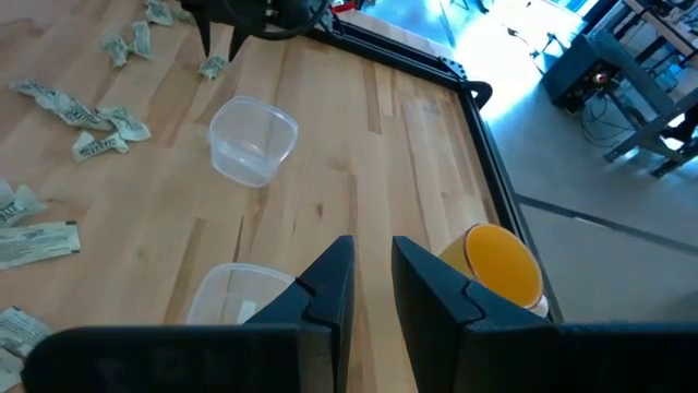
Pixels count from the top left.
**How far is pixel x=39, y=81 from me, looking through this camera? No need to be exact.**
Approximately 0.4m.

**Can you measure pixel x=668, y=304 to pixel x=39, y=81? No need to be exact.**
Approximately 2.8m.

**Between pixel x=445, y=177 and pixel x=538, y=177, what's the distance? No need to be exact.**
Approximately 2.1m.

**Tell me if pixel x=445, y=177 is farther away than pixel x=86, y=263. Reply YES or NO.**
YES.

